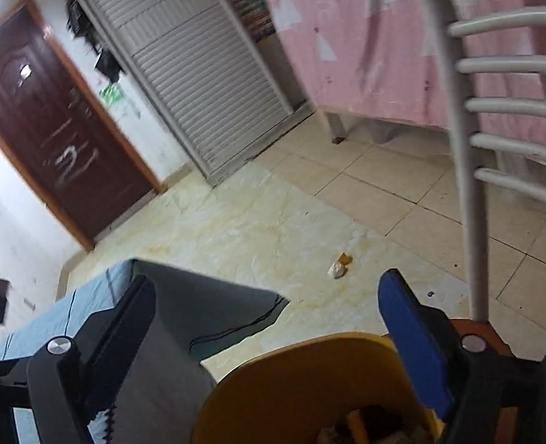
Q: If I'm looking through this camera, how far away is point (x=28, y=296)? A rough figure will do. Say it as you would aloud.
A: one hundred seventy-eight centimetres
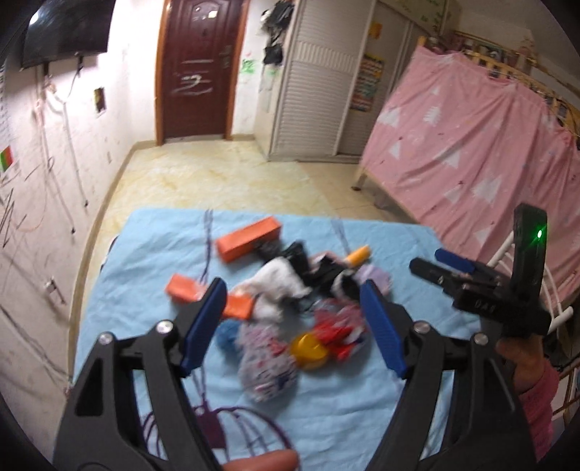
Q: If I'm looking through this camera, how far away is point (x=218, y=94)? A rough figure will do. Say it as you would aloud.
A: two hundred four centimetres
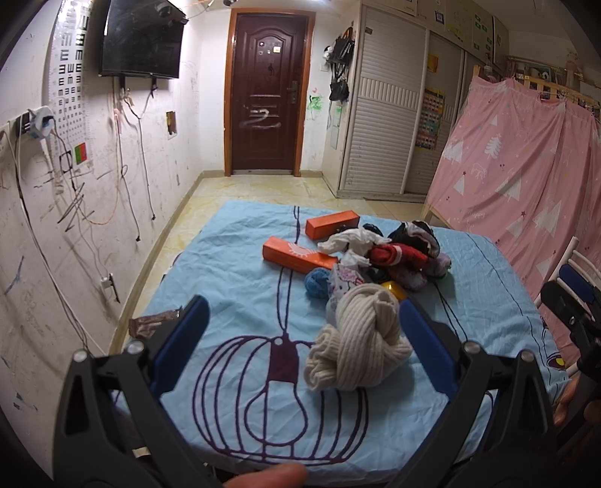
Q: If I'm looking through this camera, how far away is point (x=476, y=269)? A rough figure will do. Say it as you would aloud.
A: thirty-two centimetres
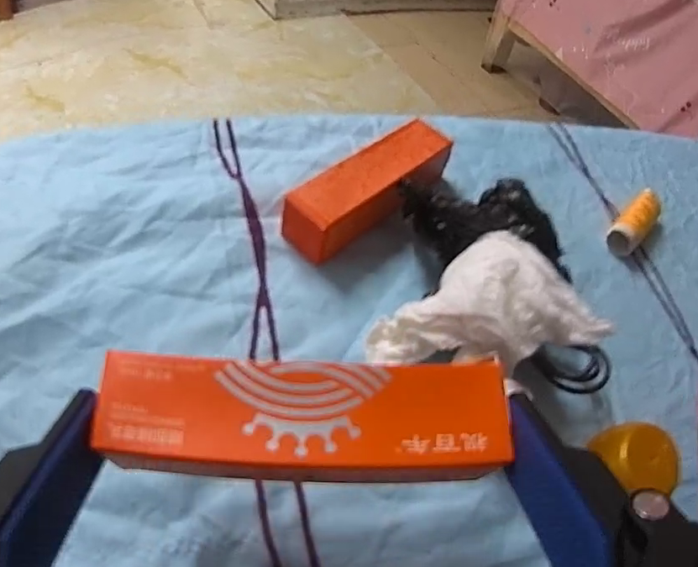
Q: If I'm looking through this camera, how far away is point (x=673, y=380)? A rough figure will do. Say it as you would aloud.
A: twenty-one centimetres
